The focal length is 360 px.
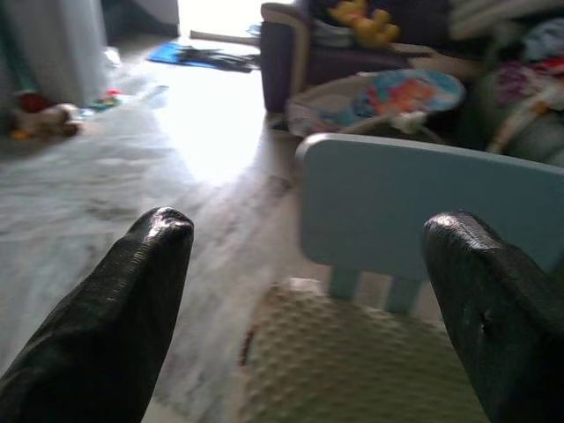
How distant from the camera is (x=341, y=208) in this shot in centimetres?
48.3

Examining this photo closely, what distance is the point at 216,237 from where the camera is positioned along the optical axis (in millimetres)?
1193

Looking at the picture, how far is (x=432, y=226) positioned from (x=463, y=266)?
0.022m

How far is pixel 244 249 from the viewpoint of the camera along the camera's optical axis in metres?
1.165

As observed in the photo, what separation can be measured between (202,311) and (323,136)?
2.302ft

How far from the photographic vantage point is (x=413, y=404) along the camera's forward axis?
44.0cm

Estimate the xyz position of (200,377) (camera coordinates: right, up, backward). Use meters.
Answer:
(-0.206, -0.395, -0.860)

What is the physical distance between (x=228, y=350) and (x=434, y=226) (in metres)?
0.904

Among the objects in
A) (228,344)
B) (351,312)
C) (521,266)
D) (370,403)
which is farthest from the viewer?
(228,344)

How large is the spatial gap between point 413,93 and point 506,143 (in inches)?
17.21

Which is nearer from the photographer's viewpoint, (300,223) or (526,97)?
(300,223)

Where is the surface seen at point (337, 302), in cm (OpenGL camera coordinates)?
(7.8, -13.7, -54.7)

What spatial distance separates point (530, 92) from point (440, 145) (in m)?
1.011

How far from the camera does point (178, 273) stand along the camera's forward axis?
0.091m

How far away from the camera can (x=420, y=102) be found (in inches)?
56.53

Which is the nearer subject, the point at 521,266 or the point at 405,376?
the point at 521,266

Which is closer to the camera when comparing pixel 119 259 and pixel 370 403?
pixel 119 259

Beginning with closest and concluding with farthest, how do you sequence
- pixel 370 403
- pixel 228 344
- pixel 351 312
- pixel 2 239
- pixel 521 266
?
pixel 521 266 → pixel 370 403 → pixel 351 312 → pixel 228 344 → pixel 2 239

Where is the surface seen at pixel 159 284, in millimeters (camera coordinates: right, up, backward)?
(-27, -15, -77)

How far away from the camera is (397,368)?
0.472m

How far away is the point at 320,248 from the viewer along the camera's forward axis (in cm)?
51.9

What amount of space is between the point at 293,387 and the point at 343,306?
14.5cm

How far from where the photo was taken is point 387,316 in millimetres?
540
